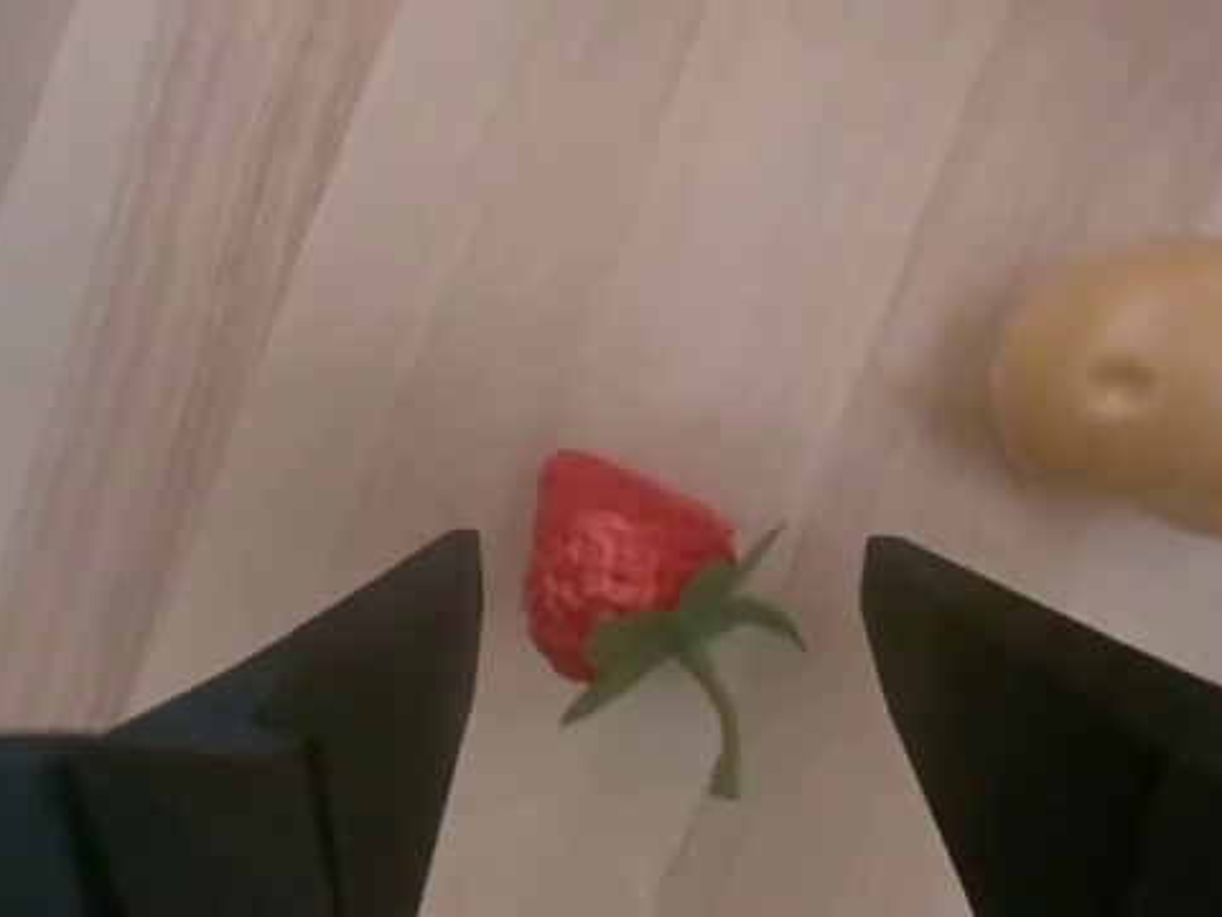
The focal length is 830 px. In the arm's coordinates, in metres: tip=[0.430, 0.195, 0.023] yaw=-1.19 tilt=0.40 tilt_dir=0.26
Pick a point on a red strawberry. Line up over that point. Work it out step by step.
Red strawberry: pixel (604, 566)
Going straight down, the gripper lands at: (670, 591)
Offset right in the image: about -0.008 m
Offset up in the image: about 0.003 m
Image right, in the arm's axes = (cos(yaw), sin(yaw)) = (cos(-1.19), sin(-1.19)) = (0.372, -0.928)
Image up, in the arm's axes = (-sin(yaw), cos(yaw)) = (0.928, 0.372)
Move = offset right * image right + offset up * image up = -0.008 * (0.372, -0.928) + 0.003 * (0.928, 0.372) = (0.000, 0.009) m
New position = tip + move = (0.430, 0.195) + (0.000, 0.009) = (0.430, 0.204) m
Distance to move = sqrt(0.000^2 + 0.009^2) = 0.009 m
Lined up already (within 0.02 m)? 0.009 < 0.02, so yes
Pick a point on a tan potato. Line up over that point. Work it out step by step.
Tan potato: pixel (1197, 383)
Going straight down, the gripper lands at: (670, 591)
Offset right in the image: about 0.071 m
Offset up in the image: about 0.029 m
Image right, in the arm's axes = (cos(yaw), sin(yaw)) = (cos(-1.19), sin(-1.19)) = (0.372, -0.928)
Image up, in the arm's axes = (-sin(yaw), cos(yaw)) = (0.928, 0.372)
Move = offset right * image right + offset up * image up = 0.071 * (0.372, -0.928) + 0.029 * (0.928, 0.372) = (0.053, -0.055) m
New position = tip + move = (0.430, 0.195) + (0.053, -0.055) = (0.483, 0.140) m
Distance to move = sqrt(0.053^2 + (-0.055)^2) = 0.076 m
Lined up already (within 0.02 m)? 0.076 >= 0.02, so no
